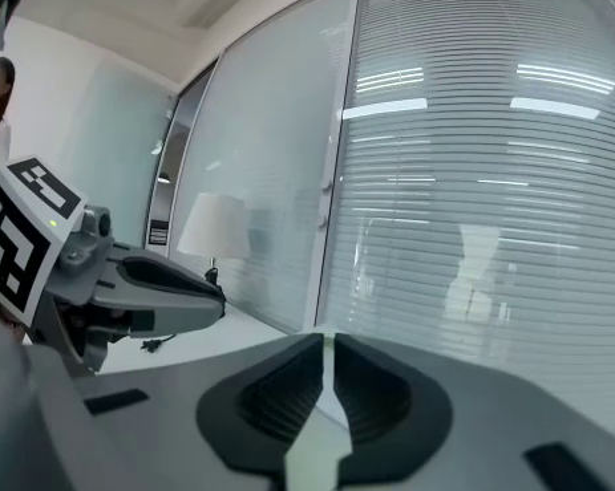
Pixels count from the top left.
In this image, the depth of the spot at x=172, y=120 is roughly 56 in.
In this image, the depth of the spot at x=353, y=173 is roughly 17 in.
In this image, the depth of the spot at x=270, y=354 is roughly 3 in.
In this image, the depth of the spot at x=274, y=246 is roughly 22 in.
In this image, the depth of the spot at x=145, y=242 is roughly 57 in.
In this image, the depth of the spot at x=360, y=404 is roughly 3 in.
